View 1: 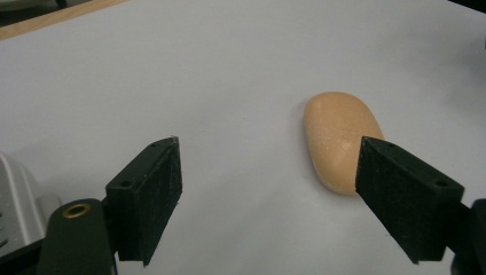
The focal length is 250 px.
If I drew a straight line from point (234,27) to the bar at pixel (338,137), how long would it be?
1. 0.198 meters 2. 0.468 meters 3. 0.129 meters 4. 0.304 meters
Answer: 1
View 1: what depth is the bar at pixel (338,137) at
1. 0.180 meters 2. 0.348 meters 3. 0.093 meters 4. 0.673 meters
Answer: 1
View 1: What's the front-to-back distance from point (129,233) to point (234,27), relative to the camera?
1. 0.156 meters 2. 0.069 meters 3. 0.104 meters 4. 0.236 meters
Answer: 4
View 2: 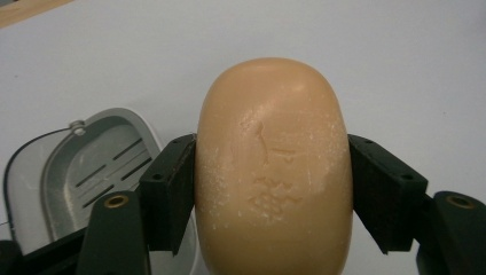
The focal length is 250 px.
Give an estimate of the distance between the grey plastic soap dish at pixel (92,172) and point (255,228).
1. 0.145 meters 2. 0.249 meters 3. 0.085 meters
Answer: 1
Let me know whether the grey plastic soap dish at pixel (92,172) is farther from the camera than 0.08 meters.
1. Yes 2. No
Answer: 1
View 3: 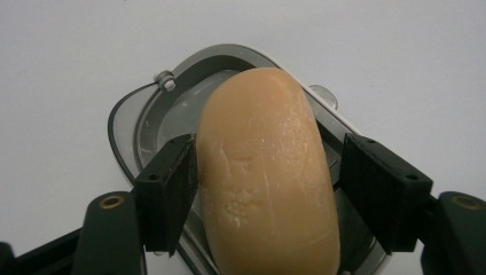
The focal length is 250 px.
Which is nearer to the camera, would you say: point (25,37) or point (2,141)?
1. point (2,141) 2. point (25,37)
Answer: 1
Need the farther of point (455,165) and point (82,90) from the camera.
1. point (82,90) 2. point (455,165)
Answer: 1
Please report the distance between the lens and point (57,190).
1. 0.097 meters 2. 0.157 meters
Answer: 2
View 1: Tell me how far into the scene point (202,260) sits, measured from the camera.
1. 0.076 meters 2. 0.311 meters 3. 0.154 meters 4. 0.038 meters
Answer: 3
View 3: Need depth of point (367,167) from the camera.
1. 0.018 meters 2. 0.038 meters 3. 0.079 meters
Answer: 3
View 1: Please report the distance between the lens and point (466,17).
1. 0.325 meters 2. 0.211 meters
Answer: 1
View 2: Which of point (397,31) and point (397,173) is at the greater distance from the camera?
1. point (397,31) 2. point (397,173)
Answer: 1
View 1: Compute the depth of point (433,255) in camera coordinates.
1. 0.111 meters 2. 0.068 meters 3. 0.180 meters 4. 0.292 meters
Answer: 2
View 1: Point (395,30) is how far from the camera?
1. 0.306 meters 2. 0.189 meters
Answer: 1
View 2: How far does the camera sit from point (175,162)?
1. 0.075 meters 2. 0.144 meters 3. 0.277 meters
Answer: 1
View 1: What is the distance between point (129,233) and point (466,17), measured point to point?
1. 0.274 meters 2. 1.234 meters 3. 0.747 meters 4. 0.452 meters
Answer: 4
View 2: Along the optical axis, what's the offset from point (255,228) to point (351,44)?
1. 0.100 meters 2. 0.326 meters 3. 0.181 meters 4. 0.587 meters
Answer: 3
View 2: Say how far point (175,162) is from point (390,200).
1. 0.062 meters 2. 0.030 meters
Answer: 1
